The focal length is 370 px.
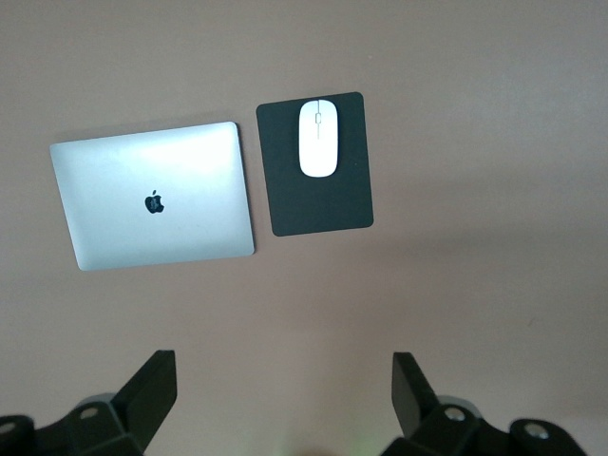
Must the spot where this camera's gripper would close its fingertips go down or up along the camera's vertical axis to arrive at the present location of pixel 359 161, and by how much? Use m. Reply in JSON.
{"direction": "up", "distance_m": 0.173}

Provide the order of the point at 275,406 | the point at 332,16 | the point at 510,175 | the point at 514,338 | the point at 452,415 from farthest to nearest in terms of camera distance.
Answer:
the point at 275,406, the point at 514,338, the point at 510,175, the point at 332,16, the point at 452,415

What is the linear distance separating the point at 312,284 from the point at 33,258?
1.573 ft

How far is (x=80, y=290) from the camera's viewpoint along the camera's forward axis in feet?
2.084

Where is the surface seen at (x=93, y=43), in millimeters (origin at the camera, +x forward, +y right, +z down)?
(552, -323, -286)

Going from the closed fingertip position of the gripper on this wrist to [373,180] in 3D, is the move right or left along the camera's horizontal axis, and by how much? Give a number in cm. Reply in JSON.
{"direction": "right", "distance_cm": 11.5}

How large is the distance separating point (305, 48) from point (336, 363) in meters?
0.516

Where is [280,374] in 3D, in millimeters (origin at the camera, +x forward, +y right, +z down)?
(655, -47, 254)

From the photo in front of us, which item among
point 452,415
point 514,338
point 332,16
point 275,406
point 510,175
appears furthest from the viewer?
point 275,406

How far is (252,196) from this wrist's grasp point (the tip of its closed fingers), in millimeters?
450

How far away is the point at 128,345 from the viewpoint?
0.654 meters

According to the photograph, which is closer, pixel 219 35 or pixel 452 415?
pixel 452 415

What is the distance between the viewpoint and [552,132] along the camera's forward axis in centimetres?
55.5

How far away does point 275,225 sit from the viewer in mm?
600

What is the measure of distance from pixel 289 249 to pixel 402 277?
19.3 cm

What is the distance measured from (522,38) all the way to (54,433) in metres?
0.666

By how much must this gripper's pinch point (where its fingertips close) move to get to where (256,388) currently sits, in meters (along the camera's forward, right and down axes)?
(0.498, -0.082, 0.219)

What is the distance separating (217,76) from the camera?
21.88 inches

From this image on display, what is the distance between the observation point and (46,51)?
557mm

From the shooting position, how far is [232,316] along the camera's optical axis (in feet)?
2.084

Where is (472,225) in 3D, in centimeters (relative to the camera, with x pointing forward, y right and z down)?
(58.9, 26.6, -1.0)

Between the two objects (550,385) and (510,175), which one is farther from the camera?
(550,385)

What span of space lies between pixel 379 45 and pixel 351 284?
373mm

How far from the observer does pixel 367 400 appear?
0.660 meters

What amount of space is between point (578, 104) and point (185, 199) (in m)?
0.617

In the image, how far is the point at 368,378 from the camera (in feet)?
2.135

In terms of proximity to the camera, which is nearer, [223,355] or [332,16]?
[332,16]
